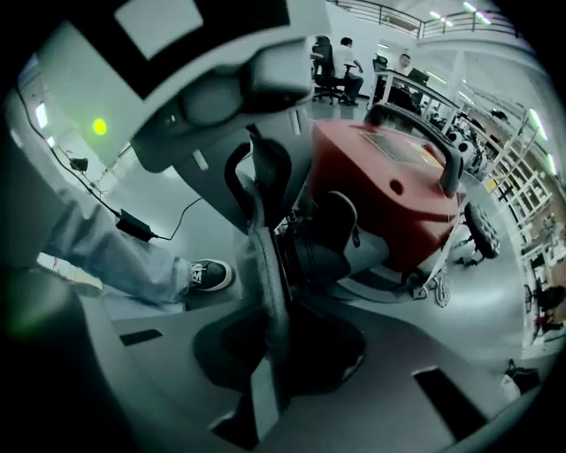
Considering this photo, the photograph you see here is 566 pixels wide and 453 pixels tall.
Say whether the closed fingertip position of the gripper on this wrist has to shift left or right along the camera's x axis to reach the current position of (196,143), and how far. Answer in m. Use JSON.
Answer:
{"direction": "left", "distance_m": 0.055}

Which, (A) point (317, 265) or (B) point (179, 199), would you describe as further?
(B) point (179, 199)

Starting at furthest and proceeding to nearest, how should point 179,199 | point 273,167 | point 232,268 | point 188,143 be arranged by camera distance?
point 179,199 > point 232,268 > point 273,167 > point 188,143

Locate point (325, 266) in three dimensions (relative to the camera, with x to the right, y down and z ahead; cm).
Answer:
(3.3, 3.5, 10.3)

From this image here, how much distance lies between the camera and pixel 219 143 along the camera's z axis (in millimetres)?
86

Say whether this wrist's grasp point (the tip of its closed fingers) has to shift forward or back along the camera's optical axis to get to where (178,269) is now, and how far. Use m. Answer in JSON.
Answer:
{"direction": "forward", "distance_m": 0.214}

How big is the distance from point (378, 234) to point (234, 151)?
0.138 meters

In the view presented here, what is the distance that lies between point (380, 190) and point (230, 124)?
0.113 meters

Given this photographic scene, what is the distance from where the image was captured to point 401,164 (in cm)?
9.3

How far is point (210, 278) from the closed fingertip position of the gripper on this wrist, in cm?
36.0

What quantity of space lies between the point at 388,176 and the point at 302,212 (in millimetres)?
117

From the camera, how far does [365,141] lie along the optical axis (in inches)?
4.35

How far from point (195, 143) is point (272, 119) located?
0.199ft

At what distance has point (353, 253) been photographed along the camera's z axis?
0.337 feet

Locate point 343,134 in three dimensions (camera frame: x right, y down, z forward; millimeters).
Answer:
(60, -89, 112)

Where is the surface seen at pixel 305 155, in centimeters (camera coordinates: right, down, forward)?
(2.0, -6.2, 11.2)

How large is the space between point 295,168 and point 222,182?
0.065 m

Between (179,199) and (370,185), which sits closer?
(370,185)

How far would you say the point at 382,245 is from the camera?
10.3 centimetres

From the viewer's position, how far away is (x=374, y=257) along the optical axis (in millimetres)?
106

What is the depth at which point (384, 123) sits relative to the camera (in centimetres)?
13.1

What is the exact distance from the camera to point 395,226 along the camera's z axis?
84 mm

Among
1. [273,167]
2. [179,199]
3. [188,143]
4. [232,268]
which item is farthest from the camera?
[179,199]

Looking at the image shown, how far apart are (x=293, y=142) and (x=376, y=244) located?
0.114 metres

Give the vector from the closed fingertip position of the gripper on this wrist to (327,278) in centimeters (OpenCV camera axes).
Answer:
(4.5, -0.6, 0.2)

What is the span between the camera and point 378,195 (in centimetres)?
7.9

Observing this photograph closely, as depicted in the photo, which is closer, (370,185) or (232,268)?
(370,185)
